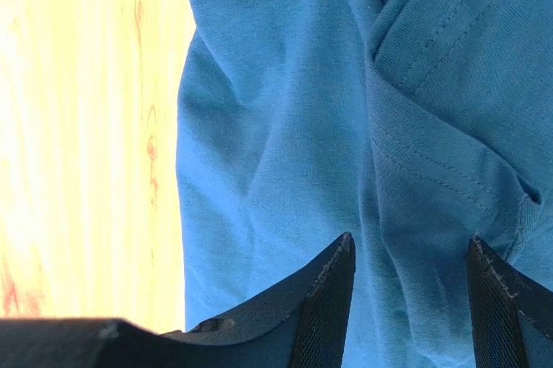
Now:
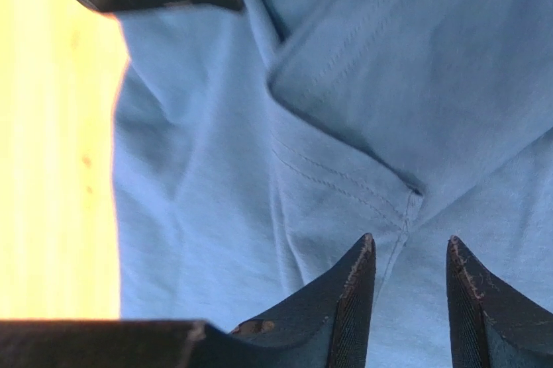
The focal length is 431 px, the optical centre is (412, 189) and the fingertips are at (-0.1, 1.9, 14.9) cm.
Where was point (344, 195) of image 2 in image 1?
[451, 191]
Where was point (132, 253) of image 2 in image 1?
[199, 254]
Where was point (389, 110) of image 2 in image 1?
[516, 82]
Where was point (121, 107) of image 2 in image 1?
[187, 87]
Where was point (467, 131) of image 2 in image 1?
out of view
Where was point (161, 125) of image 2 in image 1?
[232, 108]
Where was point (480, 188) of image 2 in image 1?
out of view
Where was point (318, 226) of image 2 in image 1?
[420, 227]
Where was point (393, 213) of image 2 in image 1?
[507, 214]
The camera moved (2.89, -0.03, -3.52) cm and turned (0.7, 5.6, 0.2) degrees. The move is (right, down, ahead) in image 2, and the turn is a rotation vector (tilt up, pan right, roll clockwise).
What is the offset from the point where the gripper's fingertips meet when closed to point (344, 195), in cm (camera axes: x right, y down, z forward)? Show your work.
Match in image 1: (451, 191)
Lens distortion: small
Without the rotation = (451, 191) rotated by (-0.7, -5.6, -0.2) degrees = (409, 196)
Parallax in x = 409 − 344 = 65 px
Pixels from centre = 409 − 412 = -3 px
Depth = (focal length × move right − pixels from centre × move ahead) ÷ parallax = (431 × 2.89 − (-3) × (-3.52)) ÷ 65 = (1245.59 − 10.56) ÷ 65 = 1235.03 ÷ 65 = 19.0 cm
Right of the camera = (x − centre x) × depth ÷ focal length = (344 − 412) × 19.0 ÷ 431 = -3.0 cm
Down from the camera = (y − centre y) × depth ÷ focal length = (195 − 189) × 19.0 ÷ 431 = 0.3 cm
Offset = (right, down, depth) − fingertips = (-3.0, 0.3, 19.0) − (-0.1, 1.9, 14.9) = (-2.9, -1.6, 4.1) cm
Would closing now pinch that exact spot? no
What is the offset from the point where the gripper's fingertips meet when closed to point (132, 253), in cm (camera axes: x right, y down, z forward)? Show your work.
Match in image 1: (199, 254)
Lens distortion: small, but the parallax is too slight for a reliable depth
Depth by eye ≈ 24.1 cm
Right of the camera ≈ -15.8 cm
Down from the camera ≈ 3.7 cm
Offset = (right, down, depth) − fingertips = (-15.8, 3.7, 24.1) − (-0.1, 1.9, 14.9) = (-15.7, 1.8, 9.2) cm
Would closing now pinch that exact spot? no
